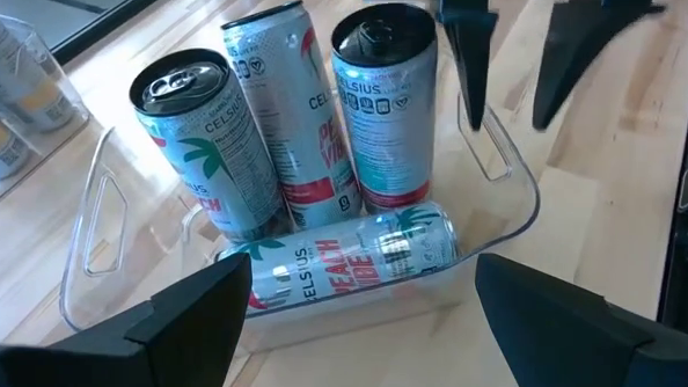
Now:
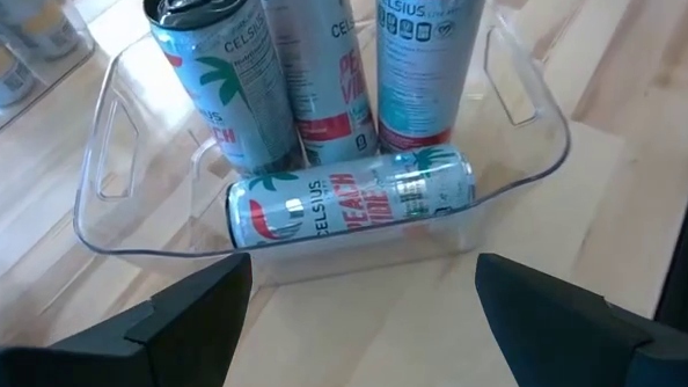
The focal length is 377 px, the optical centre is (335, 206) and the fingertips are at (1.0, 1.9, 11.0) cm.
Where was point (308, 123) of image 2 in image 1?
[292, 187]
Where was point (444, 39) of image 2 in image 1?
[403, 110]
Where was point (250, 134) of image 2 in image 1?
[235, 203]
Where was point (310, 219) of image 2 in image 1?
[298, 287]
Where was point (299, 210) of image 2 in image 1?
[287, 275]
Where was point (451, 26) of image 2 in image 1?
[407, 98]
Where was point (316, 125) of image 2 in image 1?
[300, 189]
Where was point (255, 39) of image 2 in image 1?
[234, 118]
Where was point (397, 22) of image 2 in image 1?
[358, 100]
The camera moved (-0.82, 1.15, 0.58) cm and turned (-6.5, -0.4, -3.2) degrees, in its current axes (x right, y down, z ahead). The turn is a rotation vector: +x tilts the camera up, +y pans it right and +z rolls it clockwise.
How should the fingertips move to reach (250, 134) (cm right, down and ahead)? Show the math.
In image 1: (235, 203)
Lens distortion: small
Without the rotation = (235, 203) rotated by (6.5, 0.4, 3.2) degrees = (239, 155)
Disparity in y = 155 − 134 = 21 px
Pixels from centre = 155 − 206 = -51 px
Depth = (focal length × move down − pixels from centre × move ahead) / disparity = (377 × 1.15 − (-51) × 0.58) / 21 = (433.55 − (-29.58)) / 21 = 463.13 / 21 = 22.1 cm
Right of the camera = (x − centre x) × depth / focal length = (250 − 335) × 22.1 / 377 = -5.0 cm
Down from the camera = (y − centre y) × depth / focal length = (134 − 206) × 22.1 / 377 = -4.2 cm
Offset = (right, down, depth) − fingertips = (-5.0, -4.2, 22.1) − (1.0, 1.9, 11.0) = (-6.0, -6.1, 11.1) cm
Between the fingers? no
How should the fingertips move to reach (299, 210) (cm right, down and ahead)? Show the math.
In image 1: (287, 275)
Lens distortion: small
Without the rotation = (287, 275) rotated by (6.5, 0.4, 3.2) degrees = (288, 229)
Disparity in y = 229 − 210 = 19 px
Pixels from centre = 229 − 206 = 23 px
Depth = (focal length × move down − pixels from centre × move ahead) / disparity = (377 × 1.15 − 23 × 0.58) / 19 = (433.55 − 13.34) / 19 = 420.21 / 19 = 22.1 cm
Right of the camera = (x − centre x) × depth / focal length = (299 − 335) × 22.1 / 377 = -2.1 cm
Down from the camera = (y − centre y) × depth / focal length = (210 − 206) × 22.1 / 377 = 0.2 cm
Offset = (right, down, depth) − fingertips = (-2.1, 0.2, 22.1) − (1.0, 1.9, 11.0) = (-3.1, -1.7, 11.1) cm
Between the fingers? no
